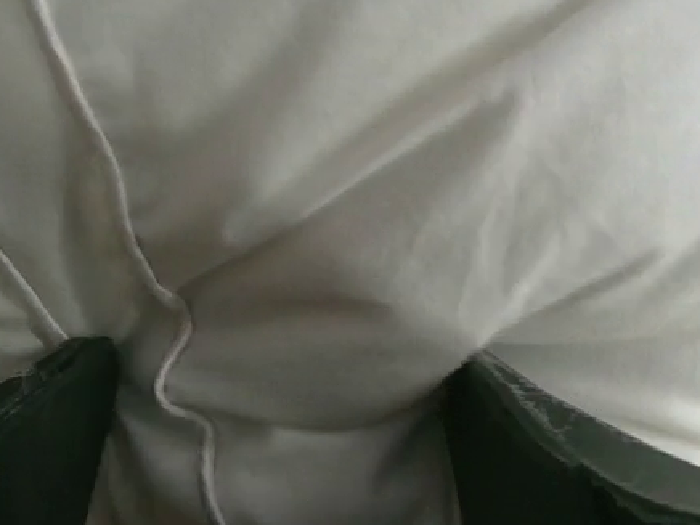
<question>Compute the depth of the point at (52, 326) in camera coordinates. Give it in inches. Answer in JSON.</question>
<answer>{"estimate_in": 4.9}</answer>
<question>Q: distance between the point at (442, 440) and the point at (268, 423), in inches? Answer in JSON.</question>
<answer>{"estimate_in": 1.4}</answer>
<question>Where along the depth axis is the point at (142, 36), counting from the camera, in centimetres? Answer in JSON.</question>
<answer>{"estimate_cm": 10.3}</answer>
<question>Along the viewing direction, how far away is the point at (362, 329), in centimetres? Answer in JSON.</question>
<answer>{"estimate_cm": 12.2}</answer>
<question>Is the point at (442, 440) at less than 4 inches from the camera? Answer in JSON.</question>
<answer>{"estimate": false}</answer>
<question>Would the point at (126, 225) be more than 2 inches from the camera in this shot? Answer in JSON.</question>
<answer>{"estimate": true}</answer>
